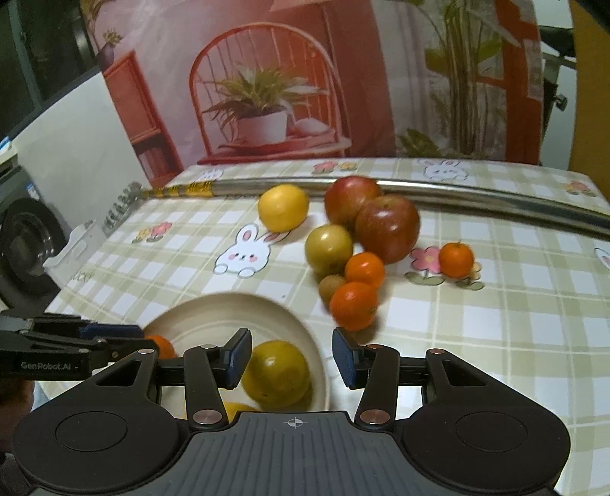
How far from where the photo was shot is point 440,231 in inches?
11.12

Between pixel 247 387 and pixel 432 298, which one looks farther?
pixel 432 298

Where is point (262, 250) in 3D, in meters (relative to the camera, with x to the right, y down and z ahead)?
(-0.037, -0.019, 0.336)

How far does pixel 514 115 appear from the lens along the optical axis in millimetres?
429

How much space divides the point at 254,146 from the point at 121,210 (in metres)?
0.397

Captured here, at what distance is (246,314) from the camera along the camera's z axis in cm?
24.6

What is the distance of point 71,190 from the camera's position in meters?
1.127

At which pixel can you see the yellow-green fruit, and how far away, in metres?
[276, 374], 0.165 metres

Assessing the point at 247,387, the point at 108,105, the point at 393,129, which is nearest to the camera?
the point at 247,387

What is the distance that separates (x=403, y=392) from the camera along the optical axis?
0.568 ft

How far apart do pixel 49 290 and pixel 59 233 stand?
1.196ft

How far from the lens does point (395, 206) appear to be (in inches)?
9.60

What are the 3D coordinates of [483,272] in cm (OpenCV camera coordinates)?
(18.2, 0.6, 22.8)

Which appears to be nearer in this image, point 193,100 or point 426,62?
point 426,62

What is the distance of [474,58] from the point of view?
388mm

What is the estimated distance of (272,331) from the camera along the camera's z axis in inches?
9.08

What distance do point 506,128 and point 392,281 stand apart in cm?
55.6

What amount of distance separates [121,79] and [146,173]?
1.210ft
